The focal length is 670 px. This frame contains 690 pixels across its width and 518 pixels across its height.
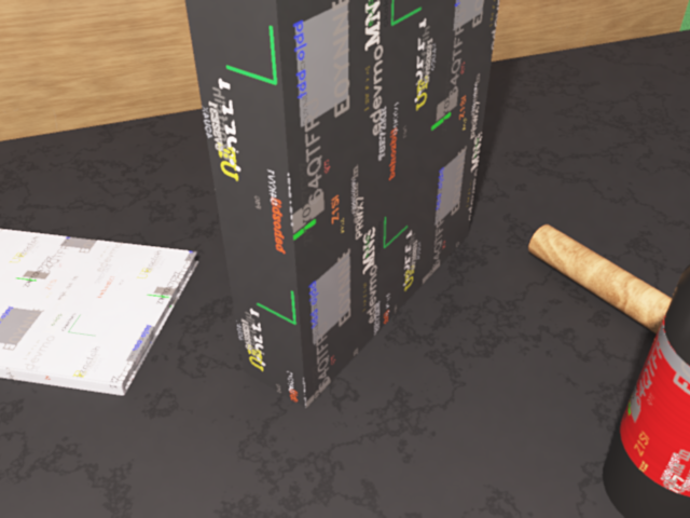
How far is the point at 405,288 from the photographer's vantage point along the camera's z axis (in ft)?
1.52

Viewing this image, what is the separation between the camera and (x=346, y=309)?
39.8 centimetres

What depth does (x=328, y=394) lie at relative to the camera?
0.41 m

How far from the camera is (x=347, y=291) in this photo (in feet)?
1.28

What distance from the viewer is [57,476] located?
371mm

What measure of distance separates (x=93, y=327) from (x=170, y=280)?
0.06 m

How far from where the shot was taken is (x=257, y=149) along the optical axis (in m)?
0.30

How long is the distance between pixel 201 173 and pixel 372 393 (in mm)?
292

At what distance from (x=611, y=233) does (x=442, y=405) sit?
229 millimetres

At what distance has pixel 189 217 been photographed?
1.823ft

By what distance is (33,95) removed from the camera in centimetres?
86.1

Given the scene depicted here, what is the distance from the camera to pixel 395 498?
0.36 metres

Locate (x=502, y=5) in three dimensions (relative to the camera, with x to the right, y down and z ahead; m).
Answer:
(0.240, -0.384, 1.014)

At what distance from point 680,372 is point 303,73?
0.20m

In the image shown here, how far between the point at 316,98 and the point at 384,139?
0.07 metres

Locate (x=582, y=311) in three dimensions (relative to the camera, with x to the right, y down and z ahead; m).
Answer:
(0.166, 0.037, 0.466)

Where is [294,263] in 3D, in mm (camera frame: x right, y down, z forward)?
(-25, 2, 332)
